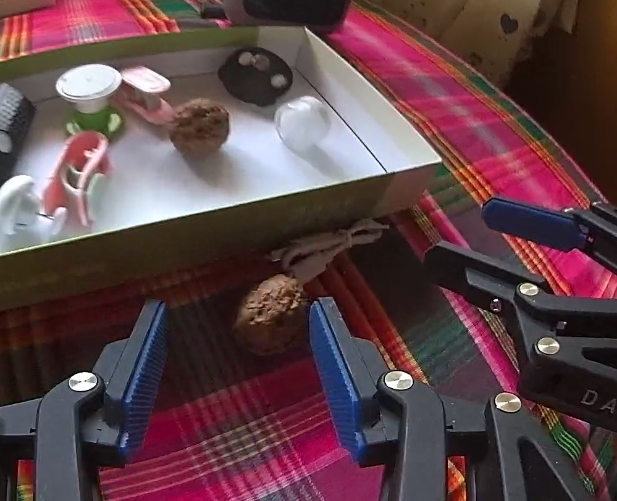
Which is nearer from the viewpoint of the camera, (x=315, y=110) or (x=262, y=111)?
(x=315, y=110)

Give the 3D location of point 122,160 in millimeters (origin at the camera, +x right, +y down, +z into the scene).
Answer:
(-92, -44, 170)

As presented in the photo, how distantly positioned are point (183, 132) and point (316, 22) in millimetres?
206

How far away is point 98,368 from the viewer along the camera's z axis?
7.9 centimetres

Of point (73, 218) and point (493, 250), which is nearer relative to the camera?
point (73, 218)

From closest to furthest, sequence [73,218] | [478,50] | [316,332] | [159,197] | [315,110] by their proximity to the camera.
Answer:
[316,332] < [73,218] < [159,197] < [315,110] < [478,50]

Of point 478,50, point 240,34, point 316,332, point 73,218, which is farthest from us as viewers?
point 478,50

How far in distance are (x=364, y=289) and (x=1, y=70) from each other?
0.233m

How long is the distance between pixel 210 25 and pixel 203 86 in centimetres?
11.2

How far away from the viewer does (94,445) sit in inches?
2.36

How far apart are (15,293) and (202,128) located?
112 mm

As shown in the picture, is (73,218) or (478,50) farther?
(478,50)

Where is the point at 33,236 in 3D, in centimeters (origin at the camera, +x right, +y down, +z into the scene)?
(-11.6, -0.4, 13.1)

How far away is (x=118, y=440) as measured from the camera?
6.3 centimetres

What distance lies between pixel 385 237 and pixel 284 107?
0.282 ft

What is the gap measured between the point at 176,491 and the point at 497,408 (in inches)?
3.85

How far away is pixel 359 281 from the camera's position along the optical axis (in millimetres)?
171

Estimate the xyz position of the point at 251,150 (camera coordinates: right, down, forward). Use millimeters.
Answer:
(-30, -54, 198)

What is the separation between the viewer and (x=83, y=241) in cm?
10.3

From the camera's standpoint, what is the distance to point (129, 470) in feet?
0.329

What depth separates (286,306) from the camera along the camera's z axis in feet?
0.404

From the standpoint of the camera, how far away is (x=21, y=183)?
0.386ft

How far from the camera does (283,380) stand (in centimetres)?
13.6
